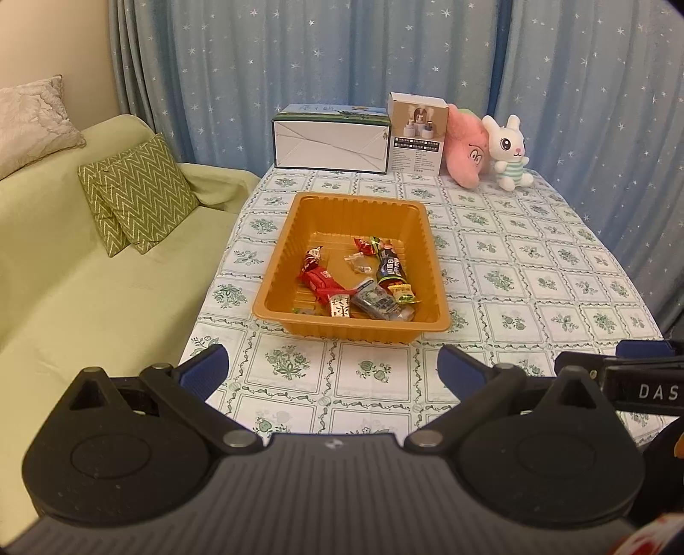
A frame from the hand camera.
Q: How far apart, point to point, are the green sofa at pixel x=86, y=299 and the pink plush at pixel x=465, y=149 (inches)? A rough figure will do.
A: 49 inches
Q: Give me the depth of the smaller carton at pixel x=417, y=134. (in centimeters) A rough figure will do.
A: 68 centimeters
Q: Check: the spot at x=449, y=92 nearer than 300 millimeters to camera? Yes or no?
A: no
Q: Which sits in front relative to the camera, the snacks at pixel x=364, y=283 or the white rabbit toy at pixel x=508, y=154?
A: the snacks
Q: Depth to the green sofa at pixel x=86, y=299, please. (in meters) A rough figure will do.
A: 0.84 meters
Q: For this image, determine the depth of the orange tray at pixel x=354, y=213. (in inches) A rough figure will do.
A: 21 inches
